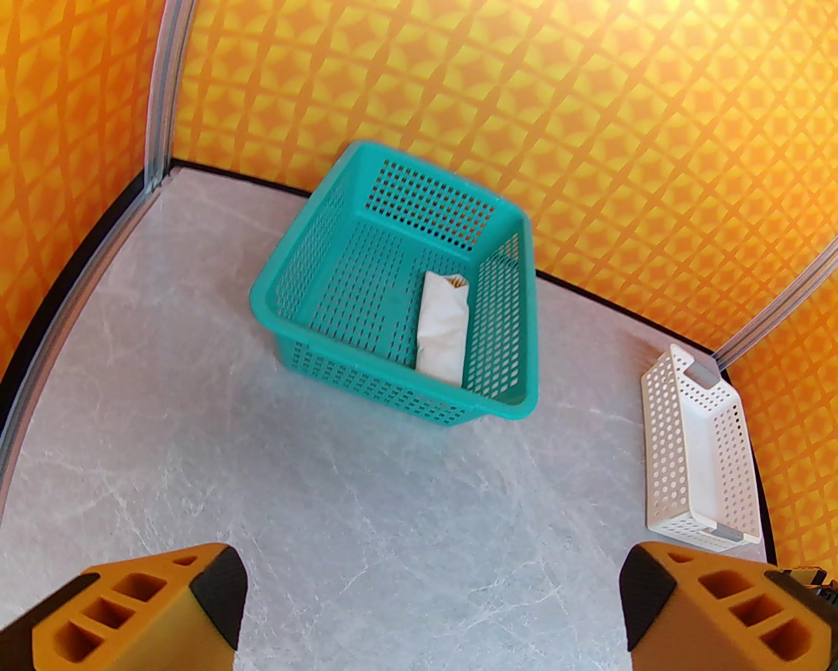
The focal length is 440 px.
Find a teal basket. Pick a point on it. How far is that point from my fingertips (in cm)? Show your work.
Where the fingertips would meet: pixel (397, 551), depth ≈ 9.2 cm
Teal basket: pixel (336, 292), depth ≈ 50.3 cm
Forward = object depth − fingertip depth = 50.3 − 9.2 = 41.1 cm
Right of the fingertips ≈ -9.2 cm
Down from the fingertips ≈ -11.1 cm
Distance = √(forward² + right² + down²) = √(41.1² + (-9.2)² + (-11.1)²) = 43.6 cm
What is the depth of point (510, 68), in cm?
45.8
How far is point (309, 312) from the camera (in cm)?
46.9
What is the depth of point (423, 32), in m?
0.424
